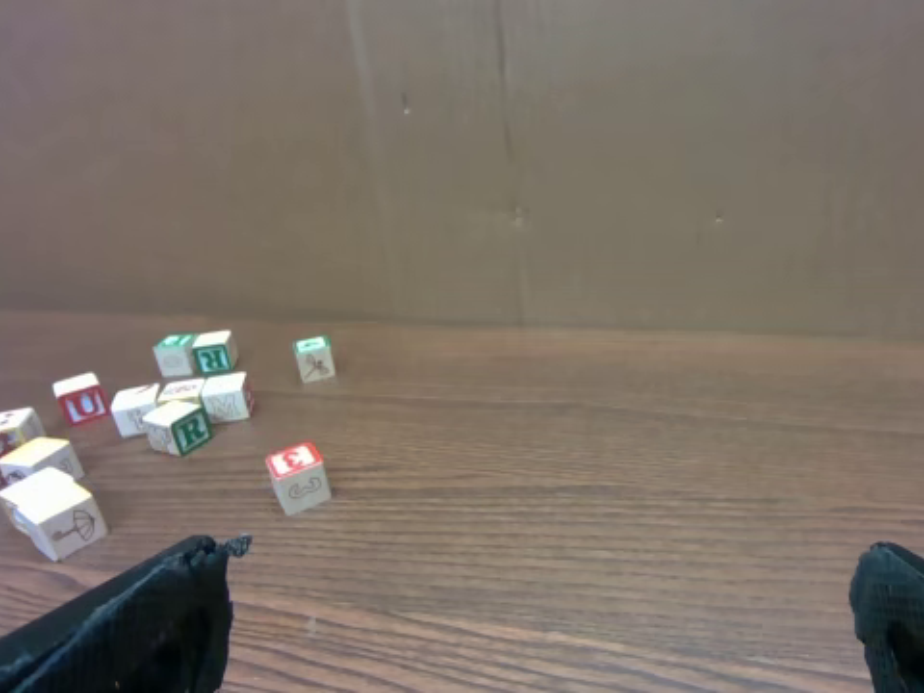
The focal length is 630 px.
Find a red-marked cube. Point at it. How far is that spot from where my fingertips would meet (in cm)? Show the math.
Where the fingertips would meet: pixel (555, 573), depth ≈ 9.5 cm
Red-marked cube: pixel (295, 476), depth ≈ 39.2 cm
Ahead = object depth − fingertip depth = 39.2 − 9.5 = 29.7 cm
Right of the fingertips ≈ -16.4 cm
Down from the fingertips ≈ 4.8 cm
Total distance = √(ahead² + right² + down²) = √(29.7² + (-16.4)² + 4.8²) = 34.3 cm
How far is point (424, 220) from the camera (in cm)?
63.5
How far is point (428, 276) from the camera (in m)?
0.661
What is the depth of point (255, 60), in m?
0.606
